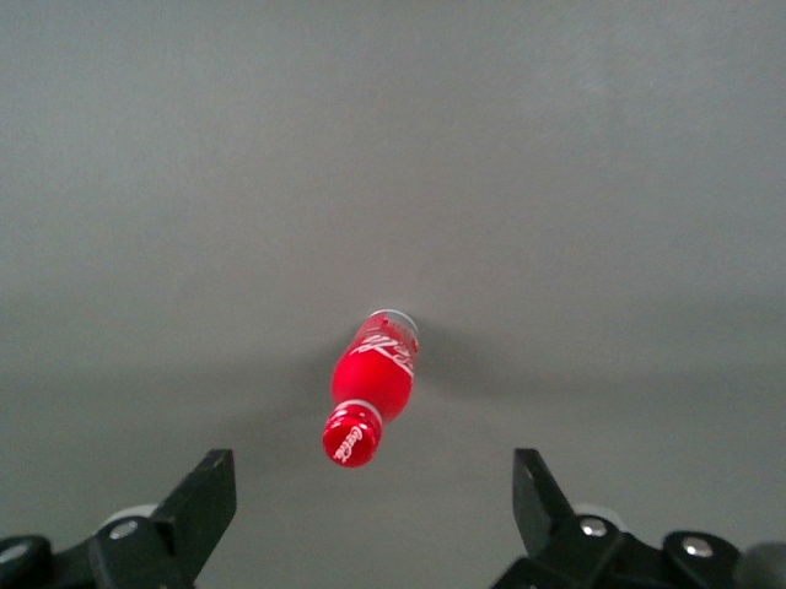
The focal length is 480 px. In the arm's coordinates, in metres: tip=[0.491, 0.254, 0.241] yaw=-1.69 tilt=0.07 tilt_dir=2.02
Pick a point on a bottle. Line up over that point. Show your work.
Bottle: at (375, 371)
Spot straight below the gripper: (406, 309)
Gap right in the image ≈ -0.013 m
Gap up in the image ≈ -0.013 m
Image right, in the arm's axes = (cos(yaw), sin(yaw)) = (cos(-1.69), sin(-1.69)) = (-0.119, -0.993)
Image up, in the arm's axes = (-sin(yaw), cos(yaw)) = (0.993, -0.119)
Move = gap right × image right + gap up × image up = -0.013 × (-0.119, -0.993) + (-0.013) × (0.993, -0.119) = (-0.011, 0.014) m
Goal = tip + move = (0.491, 0.254) + (-0.011, 0.014) = (0.480, 0.268) m
Length of the move = √((-0.011)² + 0.014²) = 0.018 m
Already lined up (within 0.02 m)? 0.018 < 0.02, so yes
